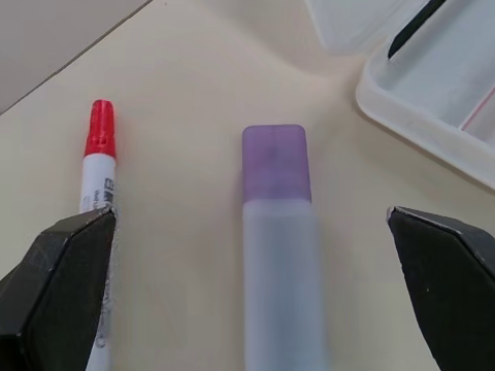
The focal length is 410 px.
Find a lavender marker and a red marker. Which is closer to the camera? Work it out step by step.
Lavender marker: at (281, 271), depth ≈ 14.1 cm
Red marker: at (98, 181), depth ≈ 16.8 cm
Compare the depths: 14.1 < 16.8
Answer: lavender marker
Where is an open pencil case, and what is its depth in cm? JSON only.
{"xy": [448, 128], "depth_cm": 16.2}
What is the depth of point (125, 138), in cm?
19.2
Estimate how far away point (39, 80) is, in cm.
21.9
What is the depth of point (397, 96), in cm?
17.6
